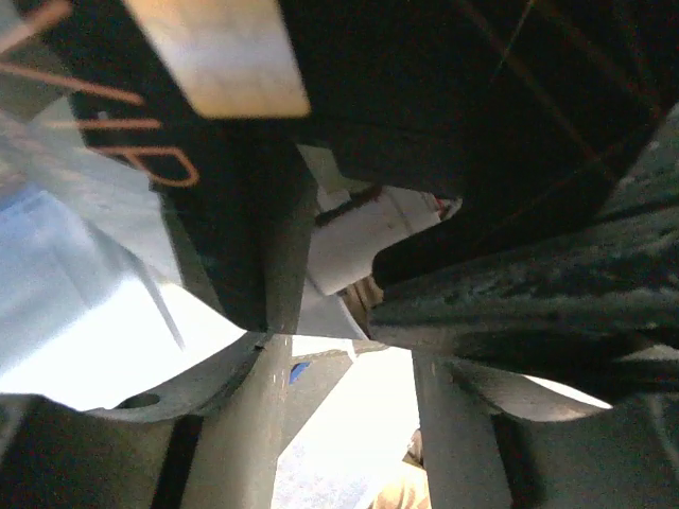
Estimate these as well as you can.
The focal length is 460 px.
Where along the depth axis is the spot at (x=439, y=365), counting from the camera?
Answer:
The depth is 99 millimeters.
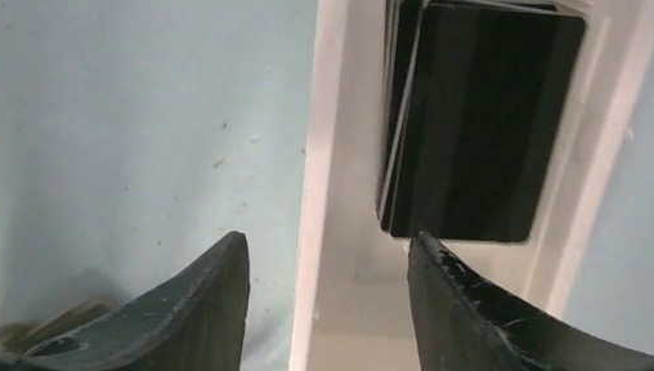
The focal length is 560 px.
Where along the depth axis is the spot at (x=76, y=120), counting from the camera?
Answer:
The depth is 223 millimeters.
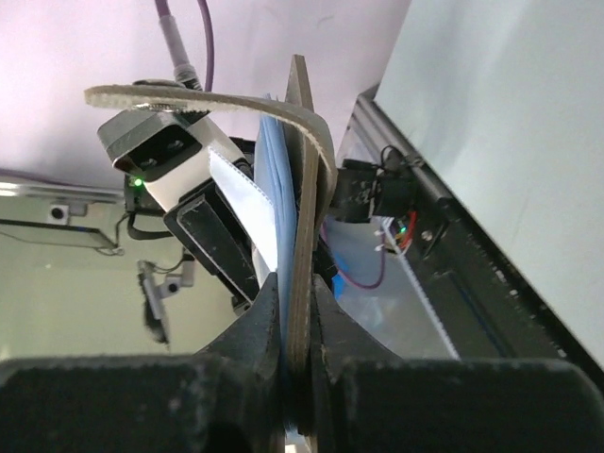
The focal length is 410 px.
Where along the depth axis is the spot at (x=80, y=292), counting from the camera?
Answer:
The depth is 1293 millimeters.
